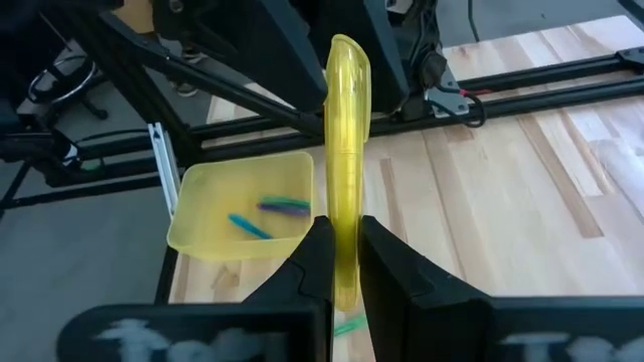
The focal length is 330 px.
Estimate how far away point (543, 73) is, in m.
0.50
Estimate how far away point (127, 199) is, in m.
1.68
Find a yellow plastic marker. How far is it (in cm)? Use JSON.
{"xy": [347, 105], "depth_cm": 10.0}
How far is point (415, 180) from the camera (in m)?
0.46
